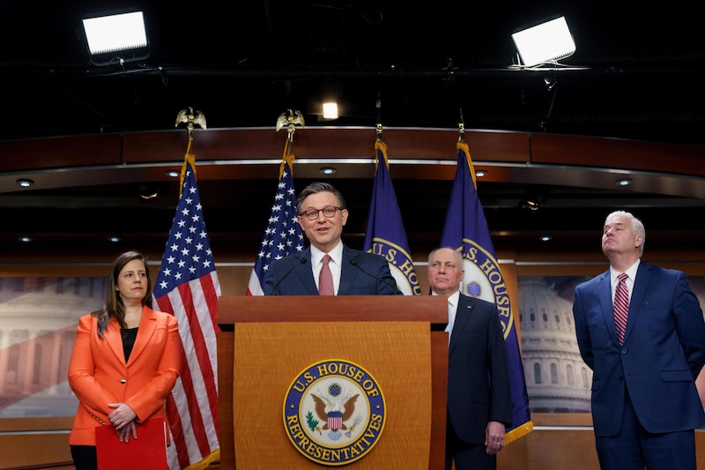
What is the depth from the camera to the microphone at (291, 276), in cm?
255.2
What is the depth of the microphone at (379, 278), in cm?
249.6
